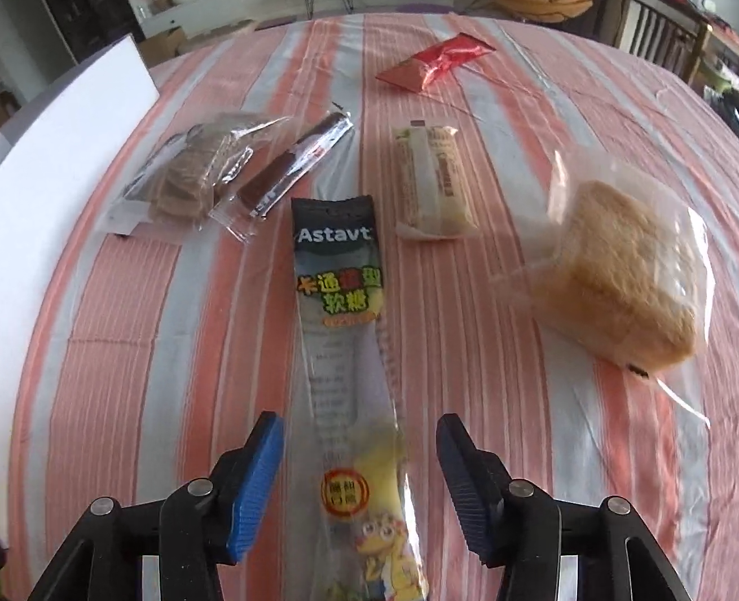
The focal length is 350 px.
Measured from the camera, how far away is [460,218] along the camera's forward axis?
0.16 m

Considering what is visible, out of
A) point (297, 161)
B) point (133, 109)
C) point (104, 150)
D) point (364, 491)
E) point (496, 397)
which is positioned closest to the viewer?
point (364, 491)

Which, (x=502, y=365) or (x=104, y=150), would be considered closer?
(x=502, y=365)

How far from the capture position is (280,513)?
11.6 cm

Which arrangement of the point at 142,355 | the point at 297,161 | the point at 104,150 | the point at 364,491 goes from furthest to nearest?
the point at 104,150, the point at 297,161, the point at 142,355, the point at 364,491

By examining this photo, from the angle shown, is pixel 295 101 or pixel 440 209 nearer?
pixel 440 209

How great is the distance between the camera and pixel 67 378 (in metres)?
0.15

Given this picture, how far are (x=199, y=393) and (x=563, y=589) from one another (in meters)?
0.18

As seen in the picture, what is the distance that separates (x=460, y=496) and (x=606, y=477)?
0.08m

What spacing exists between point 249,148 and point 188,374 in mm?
150

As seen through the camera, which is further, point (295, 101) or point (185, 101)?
point (185, 101)

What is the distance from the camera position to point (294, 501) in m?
0.12

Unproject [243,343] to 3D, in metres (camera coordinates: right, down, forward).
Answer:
(-0.058, 0.019, 0.152)

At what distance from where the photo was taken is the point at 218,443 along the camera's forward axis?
0.13m

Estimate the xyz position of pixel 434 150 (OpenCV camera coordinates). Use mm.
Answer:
(37, -85, 183)

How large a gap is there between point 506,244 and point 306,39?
36.9cm

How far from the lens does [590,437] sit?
12.0 cm

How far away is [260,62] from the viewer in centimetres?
31.3

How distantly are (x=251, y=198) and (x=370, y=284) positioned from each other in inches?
3.24

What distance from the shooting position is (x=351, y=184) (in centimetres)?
19.6

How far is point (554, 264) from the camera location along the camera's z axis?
116mm

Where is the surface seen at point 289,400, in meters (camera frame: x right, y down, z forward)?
(-0.034, 0.042, 0.138)

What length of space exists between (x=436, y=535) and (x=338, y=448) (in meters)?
0.05
